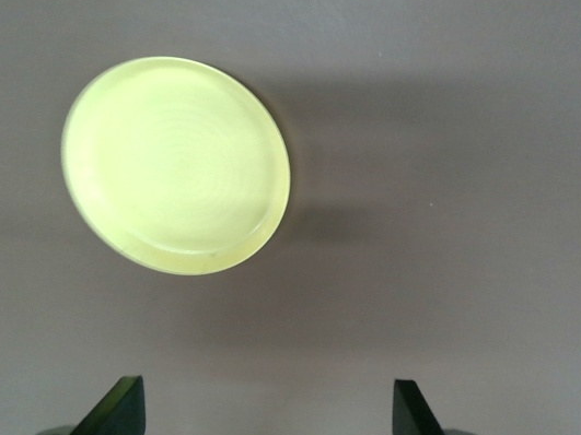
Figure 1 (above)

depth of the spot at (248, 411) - 46.9 cm.
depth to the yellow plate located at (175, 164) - 36.3 cm.
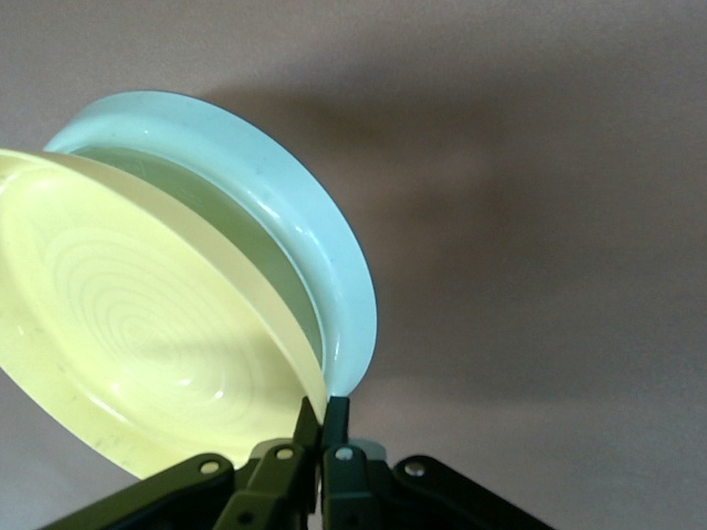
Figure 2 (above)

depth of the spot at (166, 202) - 11.8 cm.
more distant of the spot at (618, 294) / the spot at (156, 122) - The spot at (618, 294).
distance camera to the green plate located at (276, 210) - 13.1 cm.
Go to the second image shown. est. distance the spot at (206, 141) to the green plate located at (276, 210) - 2.8 cm.
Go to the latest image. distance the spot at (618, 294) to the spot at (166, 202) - 15.1 cm.
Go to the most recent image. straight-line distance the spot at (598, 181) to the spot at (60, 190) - 17.4 cm.
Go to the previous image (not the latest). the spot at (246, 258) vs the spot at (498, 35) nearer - The spot at (498, 35).
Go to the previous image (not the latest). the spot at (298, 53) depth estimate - 32.5 cm.
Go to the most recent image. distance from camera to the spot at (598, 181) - 13.5 cm.
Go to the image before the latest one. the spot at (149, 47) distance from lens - 33.0 cm.
